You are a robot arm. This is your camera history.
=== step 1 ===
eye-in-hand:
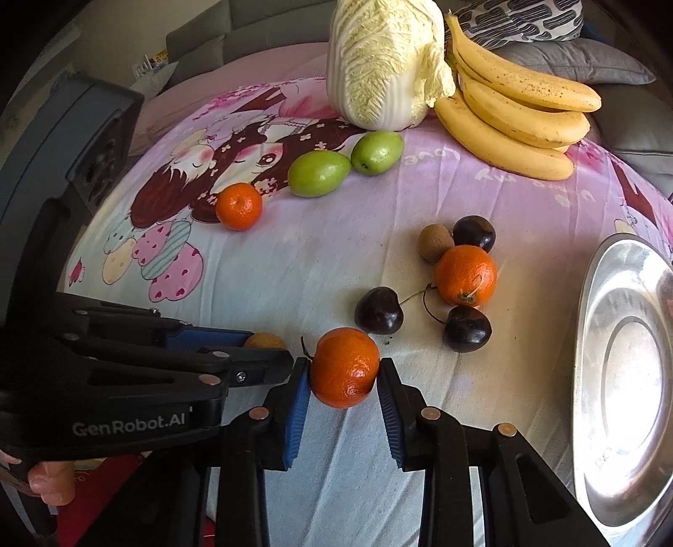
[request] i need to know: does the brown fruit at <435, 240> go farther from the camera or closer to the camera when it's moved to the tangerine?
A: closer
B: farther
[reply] A
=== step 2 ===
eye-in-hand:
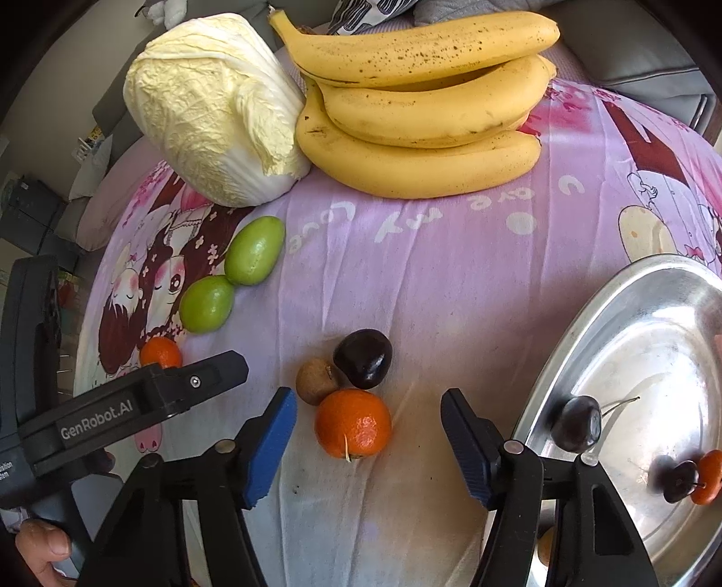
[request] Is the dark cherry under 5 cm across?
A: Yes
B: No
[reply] A
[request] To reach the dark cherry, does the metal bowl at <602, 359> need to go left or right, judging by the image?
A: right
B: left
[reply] B
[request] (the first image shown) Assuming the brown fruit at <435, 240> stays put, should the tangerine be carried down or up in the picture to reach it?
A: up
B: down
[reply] A
